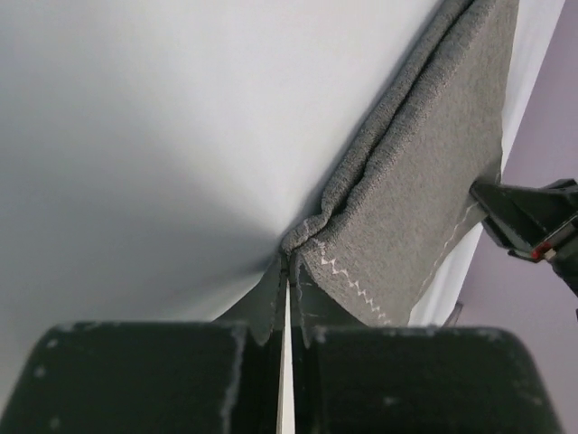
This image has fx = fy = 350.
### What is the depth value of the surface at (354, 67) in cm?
Its depth is about 14.4 cm.

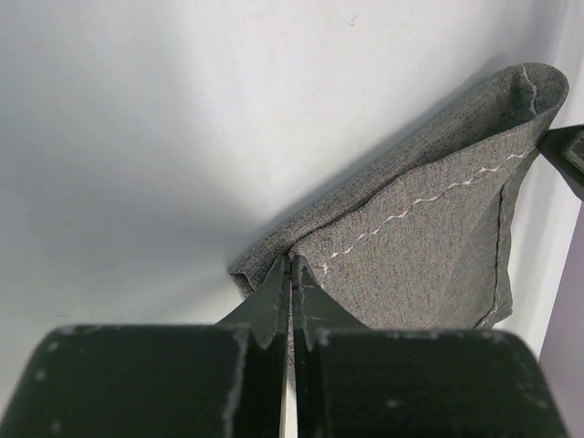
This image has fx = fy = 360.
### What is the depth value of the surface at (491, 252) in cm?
Its depth is about 30.7 cm.

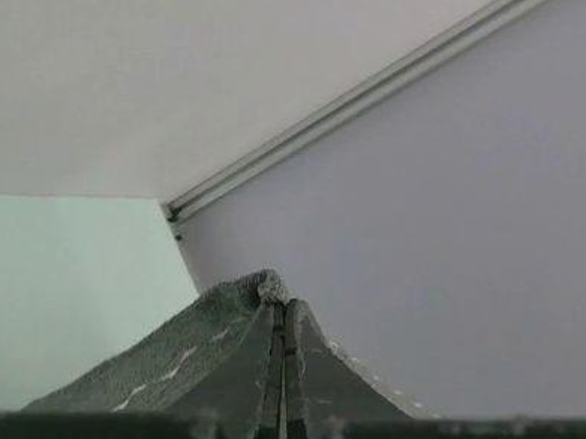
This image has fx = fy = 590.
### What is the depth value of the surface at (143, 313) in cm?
Its depth is about 68.2 cm.

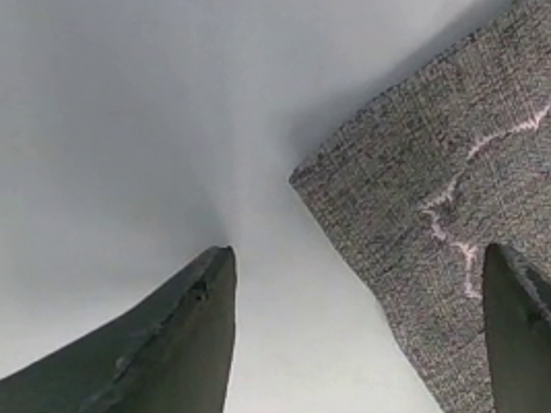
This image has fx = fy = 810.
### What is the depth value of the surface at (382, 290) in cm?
Its depth is about 16.4 cm.

